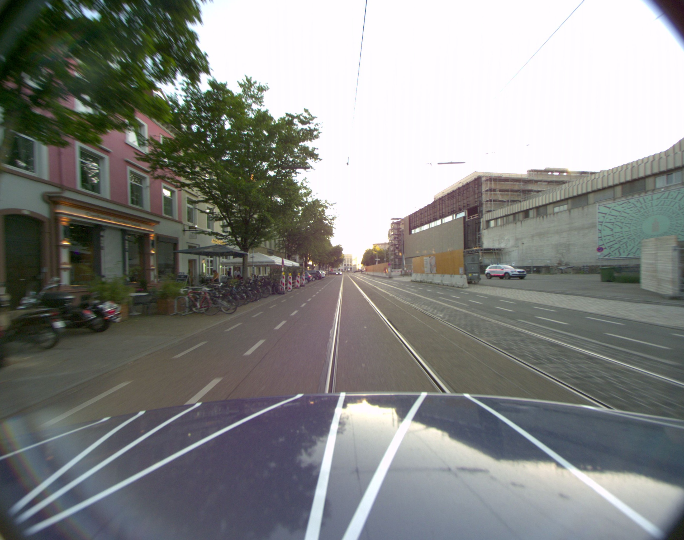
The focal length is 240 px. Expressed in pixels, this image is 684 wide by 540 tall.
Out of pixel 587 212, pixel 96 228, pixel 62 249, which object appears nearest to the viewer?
pixel 62 249

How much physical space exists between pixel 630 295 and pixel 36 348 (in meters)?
20.3

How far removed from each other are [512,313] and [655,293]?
26.9 feet

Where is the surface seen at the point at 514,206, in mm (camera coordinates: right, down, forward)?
(28274, -10885, 39716)

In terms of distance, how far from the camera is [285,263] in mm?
19755

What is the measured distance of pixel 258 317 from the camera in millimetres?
9200

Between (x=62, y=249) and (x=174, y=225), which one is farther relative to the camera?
(x=174, y=225)

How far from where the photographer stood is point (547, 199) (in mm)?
34149

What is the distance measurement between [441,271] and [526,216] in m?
27.1

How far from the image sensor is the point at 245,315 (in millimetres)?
9784

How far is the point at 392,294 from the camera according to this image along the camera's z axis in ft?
50.2

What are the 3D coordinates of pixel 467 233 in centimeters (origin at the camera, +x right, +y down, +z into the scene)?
(2672, -840, 5175)

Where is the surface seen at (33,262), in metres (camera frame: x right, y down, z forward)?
(-10.91, -0.37, 8.45)

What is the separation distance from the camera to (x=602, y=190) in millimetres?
28181

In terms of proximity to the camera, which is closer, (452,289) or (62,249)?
(62,249)

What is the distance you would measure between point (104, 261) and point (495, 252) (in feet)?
167

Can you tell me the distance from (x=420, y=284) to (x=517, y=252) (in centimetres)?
2657

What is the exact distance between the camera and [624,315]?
26.3 ft

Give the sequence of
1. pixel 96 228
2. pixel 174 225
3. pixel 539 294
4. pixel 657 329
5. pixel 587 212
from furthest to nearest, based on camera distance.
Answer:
pixel 587 212 > pixel 174 225 > pixel 539 294 > pixel 96 228 > pixel 657 329

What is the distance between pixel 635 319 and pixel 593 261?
30271 millimetres

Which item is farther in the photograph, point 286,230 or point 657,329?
point 286,230

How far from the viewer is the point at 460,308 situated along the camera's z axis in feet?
31.8

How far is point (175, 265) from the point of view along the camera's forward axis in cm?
1538
